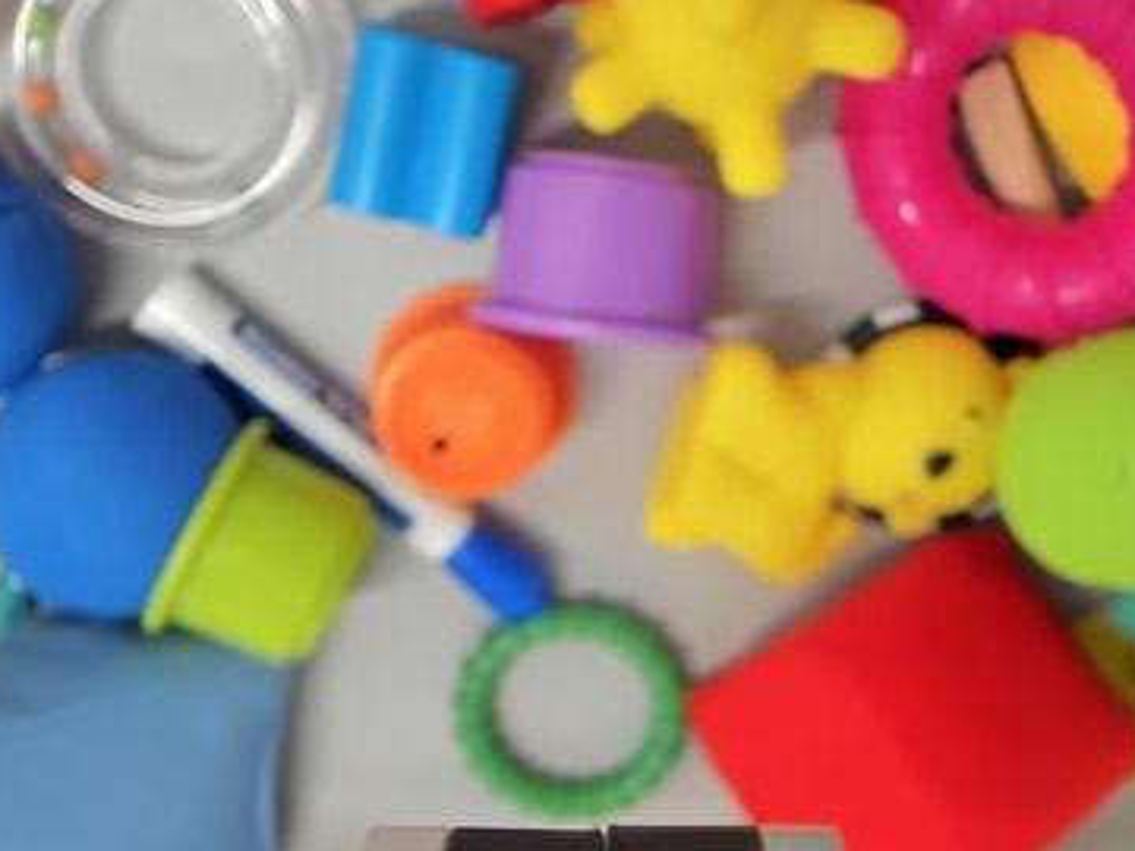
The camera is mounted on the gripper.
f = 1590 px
**Looking at the blue lobed block seen at [430, 118], how wide is it?
[a] 3.6 cm
[b] 2.1 cm**
[a]

**Can the hand, opened 3.3 cm, get around the purple round cup seen at [613, 237]?
[a] Yes
[b] No**
[b]

